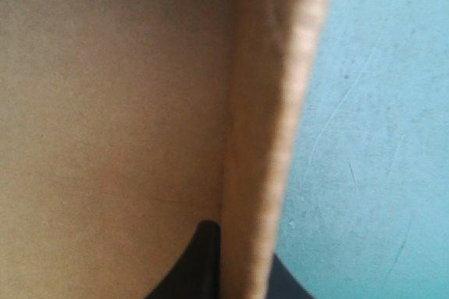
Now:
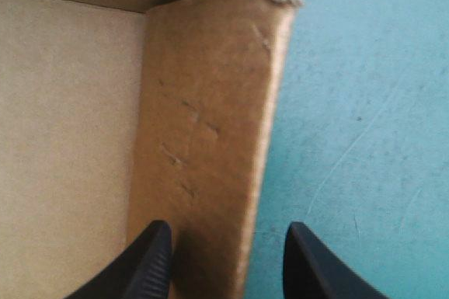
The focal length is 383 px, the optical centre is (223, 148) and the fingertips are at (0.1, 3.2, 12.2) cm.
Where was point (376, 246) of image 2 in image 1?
[371, 189]
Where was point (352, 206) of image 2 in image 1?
[347, 155]
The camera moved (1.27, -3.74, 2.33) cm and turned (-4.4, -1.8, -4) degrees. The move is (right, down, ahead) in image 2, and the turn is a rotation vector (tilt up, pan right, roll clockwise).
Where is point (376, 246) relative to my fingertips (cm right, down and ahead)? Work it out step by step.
Match in image 1: (371, 189)
Lens distortion: small
Corrected for the turn = (371, 189) rotated by (4.4, 1.8, 4) degrees = (382, 170)
Shift in y = 170 - 246 = -76 px
Pixels from centre = 170 - 148 = 22 px
Depth = (focal length × move down - pixels from centre × move ahead) / shift = (383 × (-3.74) - 22 × 2.33) / (-76) = (-1432.42 - 51.26) / (-76) = -1483.68 / (-76) = 19.5 cm
Right of the camera = (x - centre x) × depth / focal length = (376 - 223) × 19.5 / 383 = 7.8 cm
Down from the camera = (y - centre y) × depth / focal length = (246 - 148) × 19.5 / 383 = 5.0 cm
From the fingertips = (right, down, depth) - fingertips = (7.8, 5.0, 19.5) - (0.1, 3.2, 12.2) = (7.7, 1.8, 7.3) cm
Between the fingers? no
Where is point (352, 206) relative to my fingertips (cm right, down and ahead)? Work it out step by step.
Match in image 1: (347, 155)
Lens distortion: small
Corrected for the turn = (347, 155) rotated by (4.4, 1.8, 4) degrees = (361, 135)
Shift in y = 135 - 206 = -71 px
Pixels from centre = 135 - 148 = -13 px
Depth = (focal length × move down - pixels from centre × move ahead) / shift = (383 × (-3.74) - (-13) × 2.33) / (-71) = (-1432.42 - (-30.29)) / (-71) = -1402.13 / (-71) = 19.7 cm
Right of the camera = (x - centre x) × depth / focal length = (352 - 223) × 19.7 / 383 = 6.6 cm
Down from the camera = (y - centre y) × depth / focal length = (206 - 148) × 19.7 / 383 = 3.0 cm
From the fingertips = (right, down, depth) - fingertips = (6.6, 3.0, 19.7) - (0.1, 3.2, 12.2) = (6.5, -0.2, 7.5) cm
Between the fingers? no
